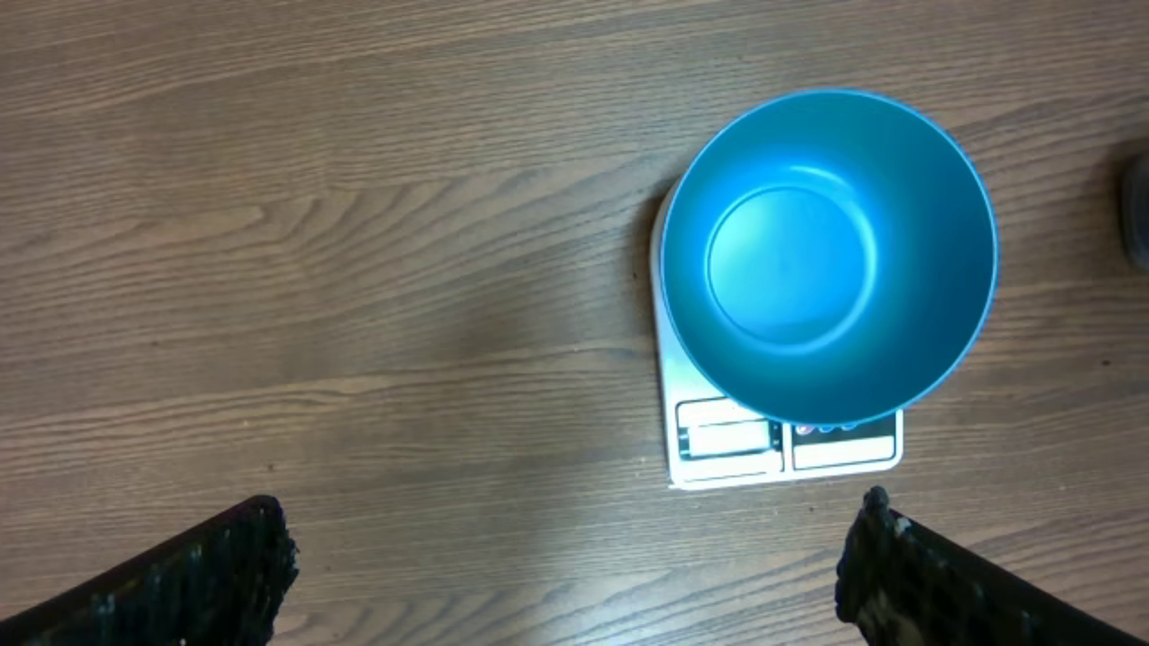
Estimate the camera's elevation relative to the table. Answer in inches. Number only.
15.4
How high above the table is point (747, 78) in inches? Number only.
0.0
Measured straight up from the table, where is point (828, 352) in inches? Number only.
1.6
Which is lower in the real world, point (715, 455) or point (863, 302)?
point (715, 455)
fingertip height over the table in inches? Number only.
11.8
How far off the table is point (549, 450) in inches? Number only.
0.0
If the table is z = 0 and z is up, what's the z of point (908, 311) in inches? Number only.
2.4
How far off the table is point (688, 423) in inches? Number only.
0.7
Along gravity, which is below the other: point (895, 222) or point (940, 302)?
point (895, 222)
